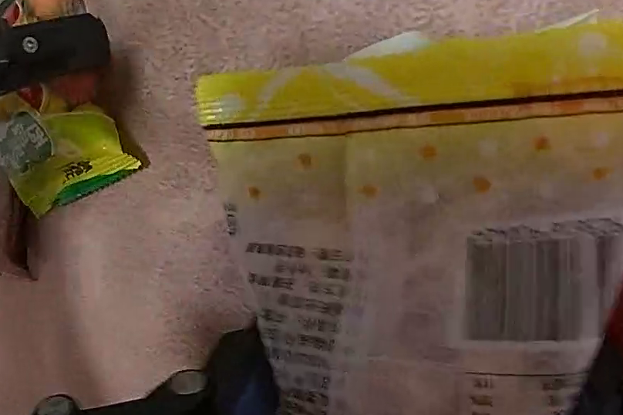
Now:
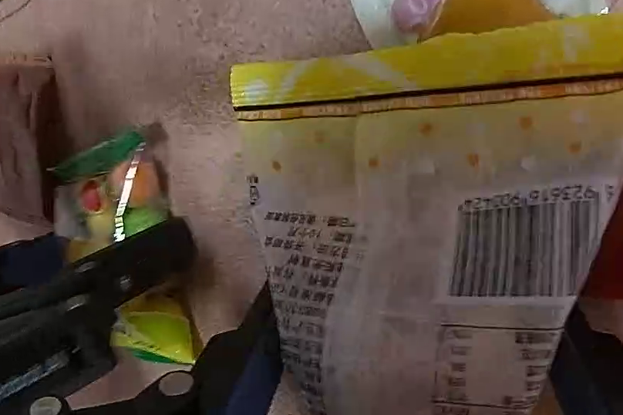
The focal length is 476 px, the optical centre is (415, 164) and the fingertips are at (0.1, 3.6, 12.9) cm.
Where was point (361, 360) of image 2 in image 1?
[371, 409]
